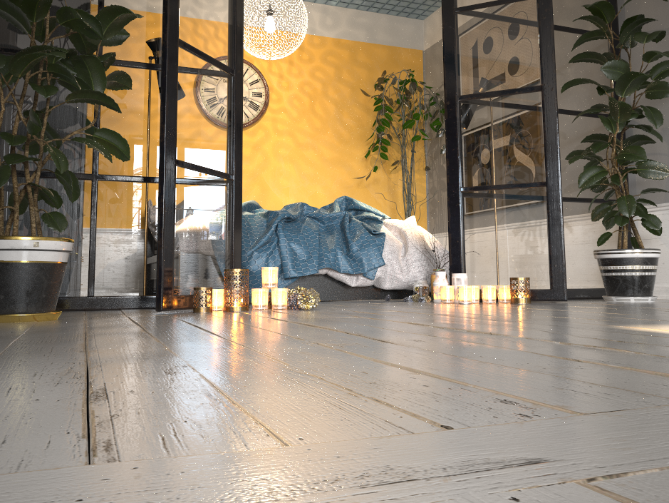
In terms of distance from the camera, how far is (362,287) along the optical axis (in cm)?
405

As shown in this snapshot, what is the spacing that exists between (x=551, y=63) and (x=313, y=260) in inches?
69.9

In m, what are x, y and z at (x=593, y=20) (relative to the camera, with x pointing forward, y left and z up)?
(3.65, -1.53, 1.36)

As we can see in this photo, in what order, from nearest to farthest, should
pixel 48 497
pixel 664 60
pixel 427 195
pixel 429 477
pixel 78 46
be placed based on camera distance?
1. pixel 48 497
2. pixel 429 477
3. pixel 78 46
4. pixel 664 60
5. pixel 427 195

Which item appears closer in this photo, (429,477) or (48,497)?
(48,497)

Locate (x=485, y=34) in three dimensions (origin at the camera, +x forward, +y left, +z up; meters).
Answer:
(3.69, -0.90, 1.29)

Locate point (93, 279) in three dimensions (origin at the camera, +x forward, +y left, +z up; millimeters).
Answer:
(2990, 1140, -130)

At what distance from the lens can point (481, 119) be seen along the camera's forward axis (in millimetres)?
3688

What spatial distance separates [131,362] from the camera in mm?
1078

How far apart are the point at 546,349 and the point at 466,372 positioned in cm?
39

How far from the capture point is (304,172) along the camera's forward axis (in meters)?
6.23

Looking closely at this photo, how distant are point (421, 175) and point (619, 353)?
5.64 m

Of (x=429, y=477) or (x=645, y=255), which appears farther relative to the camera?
(x=645, y=255)

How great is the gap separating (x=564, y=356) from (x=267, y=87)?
17.5ft

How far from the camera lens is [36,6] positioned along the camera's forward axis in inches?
90.2

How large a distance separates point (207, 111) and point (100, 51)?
62cm

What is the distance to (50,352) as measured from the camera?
4.18 ft

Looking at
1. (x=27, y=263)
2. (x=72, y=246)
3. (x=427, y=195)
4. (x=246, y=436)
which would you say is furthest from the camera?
(x=427, y=195)

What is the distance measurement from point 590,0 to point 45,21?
11.5ft

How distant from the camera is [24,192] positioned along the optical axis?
237cm

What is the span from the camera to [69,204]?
2967 mm

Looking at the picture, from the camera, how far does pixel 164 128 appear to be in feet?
8.82

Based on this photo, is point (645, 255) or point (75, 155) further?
point (645, 255)
